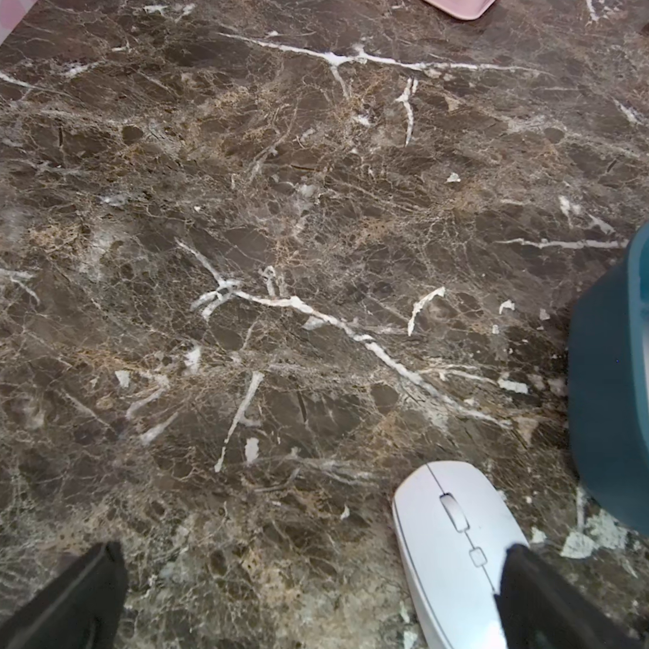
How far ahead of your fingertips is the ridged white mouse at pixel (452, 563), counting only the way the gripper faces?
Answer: 5.3 cm
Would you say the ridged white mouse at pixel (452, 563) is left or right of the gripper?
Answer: right
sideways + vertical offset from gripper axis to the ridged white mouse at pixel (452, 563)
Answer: 6.4 cm right / 7.4 cm down
